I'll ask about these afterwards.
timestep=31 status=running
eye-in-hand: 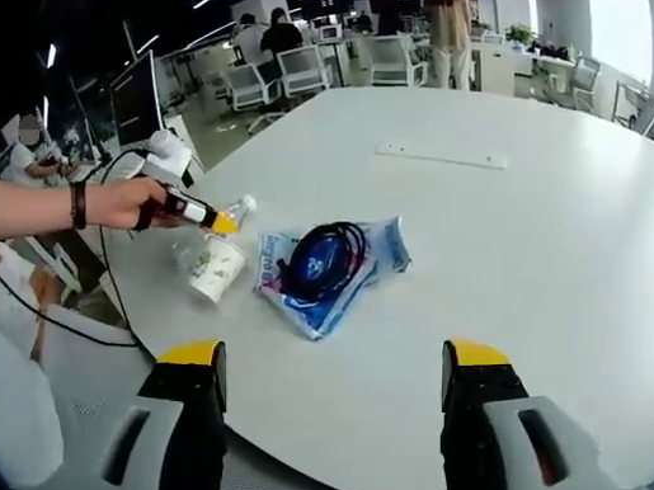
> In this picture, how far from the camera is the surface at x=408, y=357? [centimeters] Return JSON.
{"value_cm": 25.6}
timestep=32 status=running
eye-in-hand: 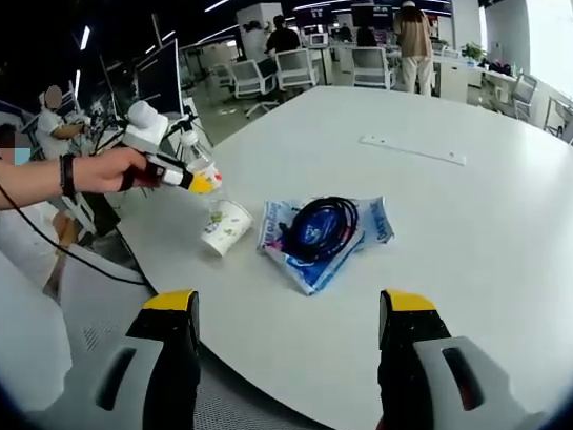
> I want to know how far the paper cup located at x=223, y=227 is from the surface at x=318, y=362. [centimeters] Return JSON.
{"value_cm": 23.7}
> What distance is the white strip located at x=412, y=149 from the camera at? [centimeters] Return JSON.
{"value_cm": 48.1}
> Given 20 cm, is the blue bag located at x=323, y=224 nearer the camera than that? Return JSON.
{"value": false}
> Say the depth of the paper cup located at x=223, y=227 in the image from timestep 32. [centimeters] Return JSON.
{"value_cm": 33.7}
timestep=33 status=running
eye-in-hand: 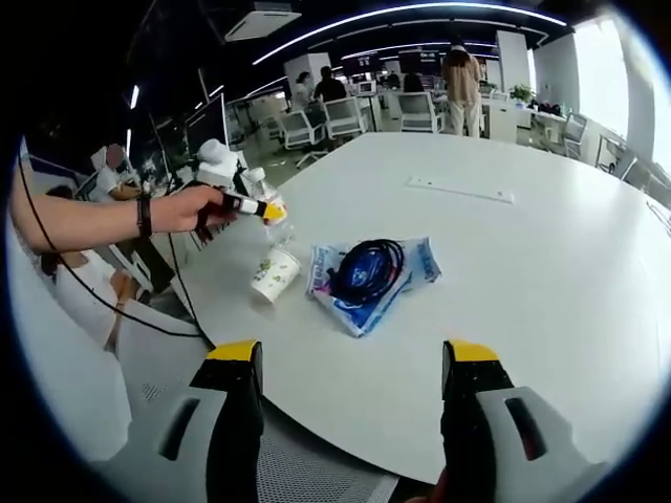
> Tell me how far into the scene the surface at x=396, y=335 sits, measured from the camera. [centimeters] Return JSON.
{"value_cm": 26.8}
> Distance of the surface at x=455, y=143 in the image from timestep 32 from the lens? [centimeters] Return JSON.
{"value_cm": 46.8}
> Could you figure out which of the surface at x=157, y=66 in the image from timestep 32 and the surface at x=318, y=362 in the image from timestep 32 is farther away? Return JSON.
{"value": "surface at x=157, y=66 in the image from timestep 32"}
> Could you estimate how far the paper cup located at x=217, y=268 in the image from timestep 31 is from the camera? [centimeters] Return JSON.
{"value_cm": 34.0}
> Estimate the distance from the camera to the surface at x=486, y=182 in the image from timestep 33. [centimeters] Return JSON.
{"value_cm": 50.8}
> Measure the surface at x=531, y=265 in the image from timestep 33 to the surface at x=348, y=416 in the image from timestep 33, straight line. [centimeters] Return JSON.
{"value_cm": 36.6}
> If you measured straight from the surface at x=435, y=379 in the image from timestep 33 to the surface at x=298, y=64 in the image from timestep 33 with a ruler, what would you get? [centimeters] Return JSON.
{"value_cm": 641.0}
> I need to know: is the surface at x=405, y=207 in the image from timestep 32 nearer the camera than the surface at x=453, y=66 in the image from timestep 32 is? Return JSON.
{"value": true}
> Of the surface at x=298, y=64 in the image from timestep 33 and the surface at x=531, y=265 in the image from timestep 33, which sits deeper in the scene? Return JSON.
{"value": "surface at x=298, y=64 in the image from timestep 33"}
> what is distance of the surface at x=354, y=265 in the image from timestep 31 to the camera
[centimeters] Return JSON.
{"value_cm": 30.9}
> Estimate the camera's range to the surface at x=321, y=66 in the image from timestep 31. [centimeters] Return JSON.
{"value_cm": 246.6}
